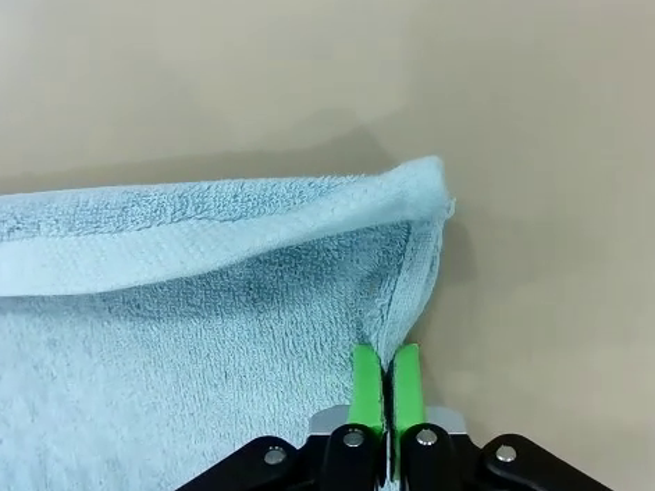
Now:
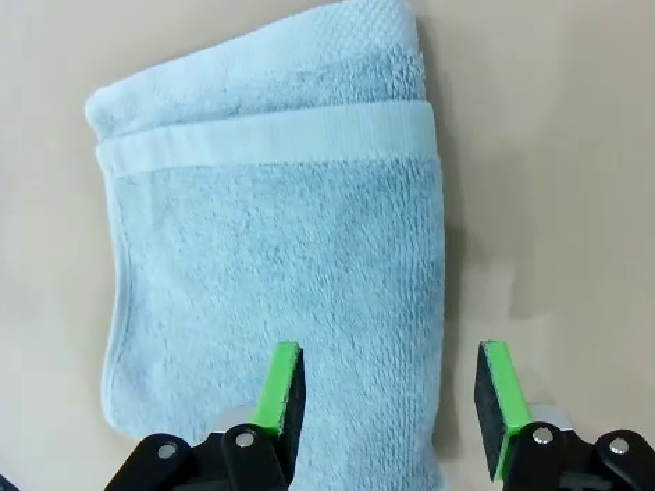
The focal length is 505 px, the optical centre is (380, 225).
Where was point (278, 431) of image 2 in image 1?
on the gripper
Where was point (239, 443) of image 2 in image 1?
on the gripper
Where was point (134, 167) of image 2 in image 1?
out of view
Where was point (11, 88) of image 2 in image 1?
out of view
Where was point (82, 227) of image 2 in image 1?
out of view
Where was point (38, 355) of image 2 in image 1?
out of view
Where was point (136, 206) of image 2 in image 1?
out of view
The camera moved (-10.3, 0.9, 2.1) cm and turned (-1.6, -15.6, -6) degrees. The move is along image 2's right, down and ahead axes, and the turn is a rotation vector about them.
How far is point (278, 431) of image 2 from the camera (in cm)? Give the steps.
Match in image 1: it moves with the camera, so can't triangulate
Estimated depth ≈ 10.4 cm
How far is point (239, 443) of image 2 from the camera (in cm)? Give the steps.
Match in image 1: it moves with the camera, so can't triangulate
Estimated depth ≈ 9.7 cm
